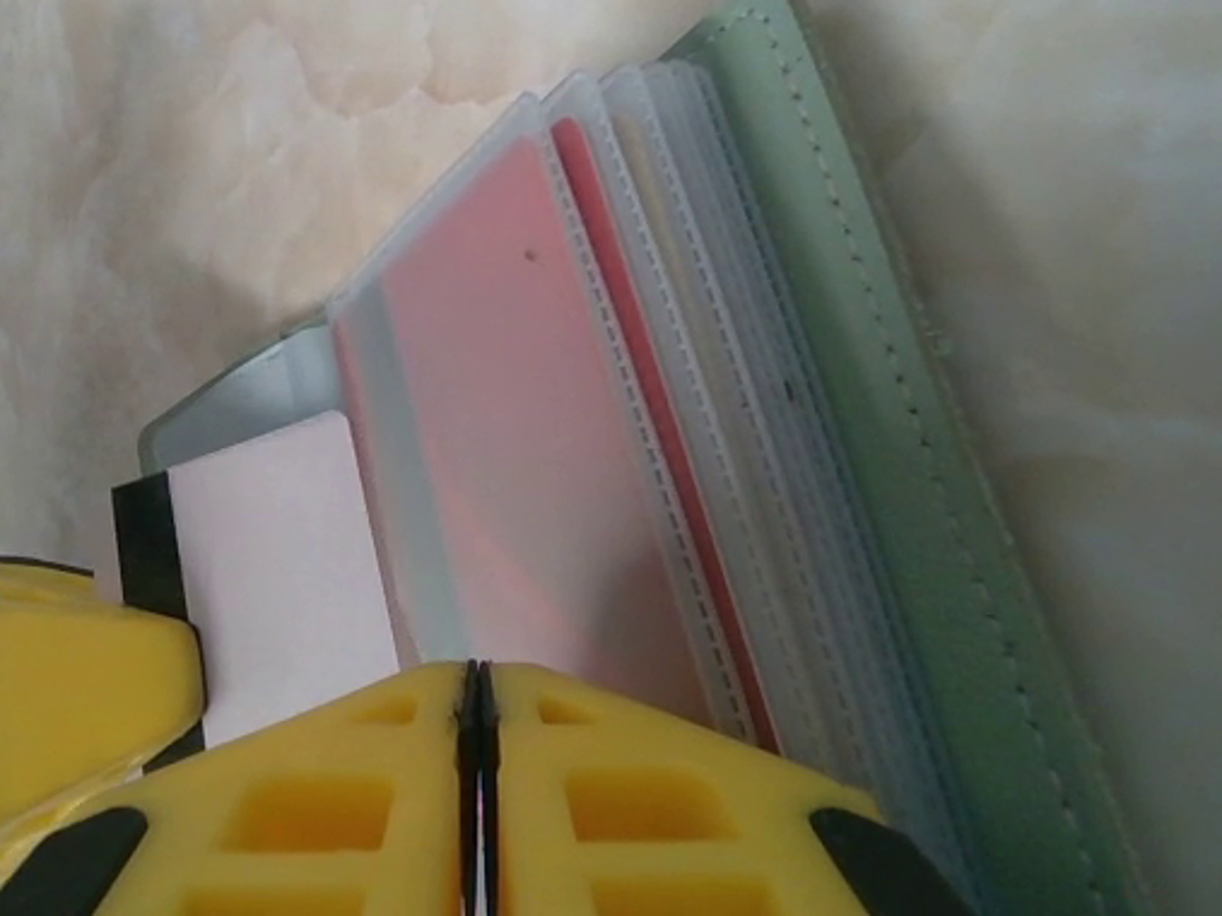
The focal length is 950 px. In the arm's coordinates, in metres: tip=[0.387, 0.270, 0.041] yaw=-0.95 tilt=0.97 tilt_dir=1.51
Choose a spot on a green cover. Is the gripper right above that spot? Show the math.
Green cover: pixel (1018, 738)
Where the gripper would land: (659, 663)
Error right in the picture ≈ 0.042 m
Error up in the picture ≈ 0.002 m
Picture right, in the arm's axes = (cos(yaw), sin(yaw)) = (cos(-0.95), sin(-0.95)) = (0.582, -0.813)
Picture up, in the arm's axes = (-sin(yaw), cos(yaw)) = (0.813, 0.582)
Move = error right · picture right + error up · picture up = 0.042 · (0.582, -0.813) + 0.002 · (0.813, 0.582) = (0.026, -0.033) m
Target = tip + move = (0.387, 0.270) + (0.026, -0.033) = (0.413, 0.237) m
Distance to move = √(0.026² + (-0.033)²) = 0.042 m
Lined up (within 0.02 m)? 0.042 ≥ 0.02, so no
